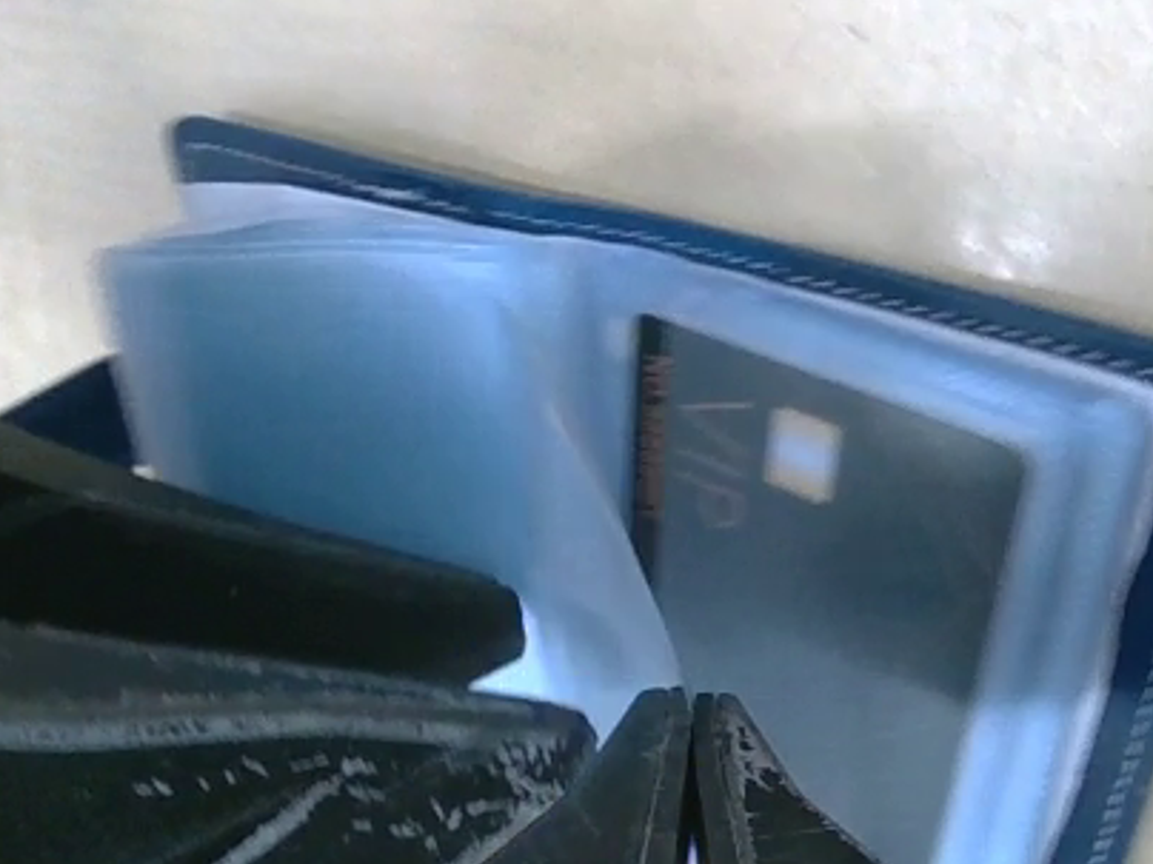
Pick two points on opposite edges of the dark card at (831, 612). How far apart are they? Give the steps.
Physical size ≈ 4.9 cm
Edge pixels: (643, 559), (981, 654)
Size in pixels = √((981 − 643)² + (654 − 559)²) = 351 px
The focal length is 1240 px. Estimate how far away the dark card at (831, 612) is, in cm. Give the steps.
Distance = focal length × physical size / size in pixels = 1240 × 4.9 / 351 = 17.3 cm
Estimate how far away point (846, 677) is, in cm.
17.0
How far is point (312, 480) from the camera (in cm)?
18.8
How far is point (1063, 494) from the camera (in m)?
0.14
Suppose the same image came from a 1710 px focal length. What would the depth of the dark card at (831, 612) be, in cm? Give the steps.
Distance = focal length × physical size / size in pixels = 1710 × 4.9 / 351 = 23.9 cm
